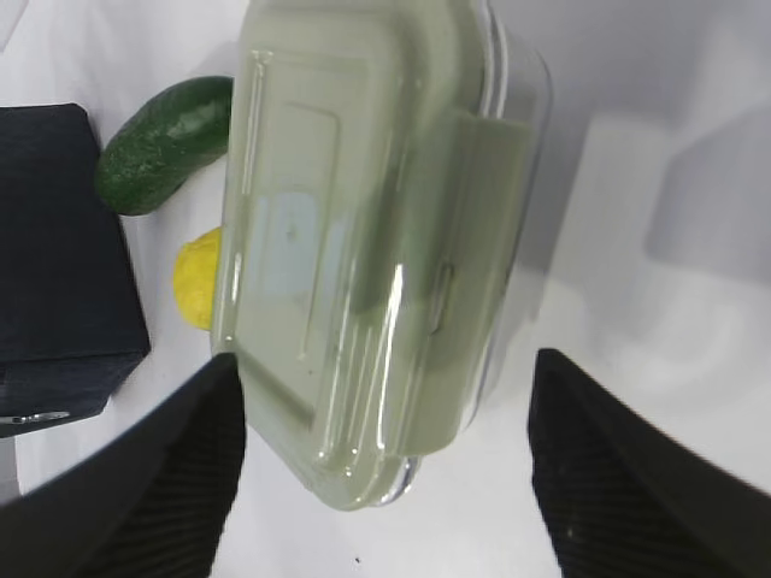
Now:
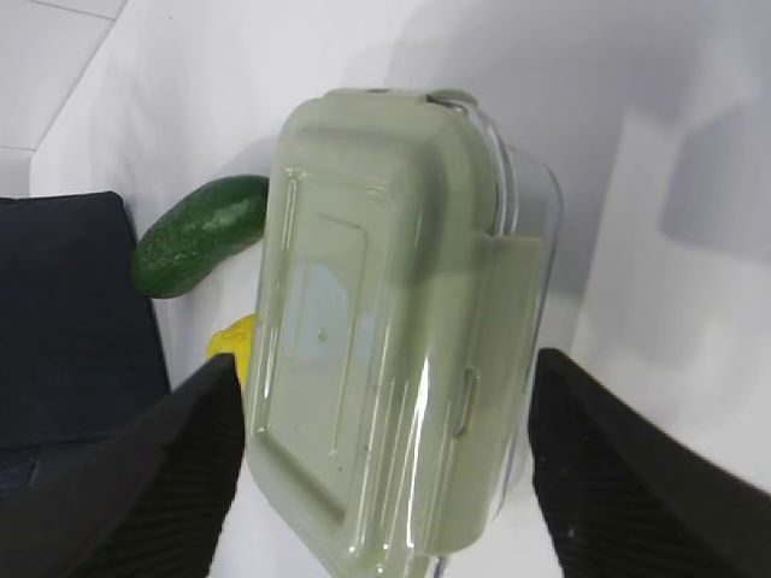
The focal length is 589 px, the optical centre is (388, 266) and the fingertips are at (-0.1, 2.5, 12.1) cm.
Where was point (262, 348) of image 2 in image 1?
[228, 253]
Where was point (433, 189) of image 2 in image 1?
[412, 62]
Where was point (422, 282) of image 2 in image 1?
[398, 167]
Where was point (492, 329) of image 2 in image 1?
[472, 220]
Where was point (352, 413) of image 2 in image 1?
[322, 314]
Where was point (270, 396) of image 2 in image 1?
[238, 302]
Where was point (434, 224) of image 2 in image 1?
[412, 102]
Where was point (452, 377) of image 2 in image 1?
[428, 271]
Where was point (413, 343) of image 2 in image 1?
[387, 235]
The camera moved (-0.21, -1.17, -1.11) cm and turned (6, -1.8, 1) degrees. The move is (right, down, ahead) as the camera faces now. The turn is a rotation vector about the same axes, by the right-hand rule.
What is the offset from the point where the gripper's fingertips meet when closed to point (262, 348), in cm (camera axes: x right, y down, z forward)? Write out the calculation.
Same point in image 1: (228, 253)
Lens distortion: small
Without the rotation = (228, 253) rotated by (-6, 1.8, -1) degrees = (248, 317)
Disparity in y = 317 − 348 = -31 px
Pixels from centre = 317 − 266 = 51 px
Depth = (focal length × move down − pixels from centre × move ahead) ÷ disparity = (589 × (-1.17) − 51 × (-1.11)) ÷ (-31) = (-689.13 − (-56.61)) ÷ (-31) = -632.52 ÷ (-31) = 20.4 cm
Right of the camera = (x − centre x) × depth ÷ focal length = (262 − 388) × 20.4 ÷ 589 = -4.4 cm
Down from the camera = (y − centre y) × depth ÷ focal length = (348 − 266) × 20.4 ÷ 589 = 2.8 cm
From the fingertips = (right, down, depth) − fingertips = (-4.4, 2.8, 20.4) − (-0.1, 2.5, 12.1) = (-4.3, 0.3, 8.3) cm
Between the fingers? no
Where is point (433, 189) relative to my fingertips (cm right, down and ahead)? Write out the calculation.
Same point in image 1: (412, 62)
Lens distortion: small
Without the rotation = (412, 62) rotated by (-6, 1.8, -1) degrees = (427, 128)
Disparity in y = 128 − 189 = -61 px
Pixels from centre = 128 − 266 = -138 px
Depth = (focal length × move down − pixels from centre × move ahead) ÷ disparity = (589 × (-1.17) − (-138) × (-1.11)) ÷ (-61) = (-689.13 − 153.18) ÷ (-61) = -842.31 ÷ (-61) = 13.8 cm
Right of the camera = (x − centre x) × depth ÷ focal length = (433 − 388) × 13.8 ÷ 589 = 1.1 cm
Down from the camera = (y − centre y) × depth ÷ focal length = (189 − 266) × 13.8 ÷ 589 = -1.8 cm
From the fingertips = (right, down, depth) − fingertips = (1.1, -1.8, 13.8) − (-0.1, 2.5, 12.1) = (1.2, -4.3, 1.7) cm
Between the fingers? no
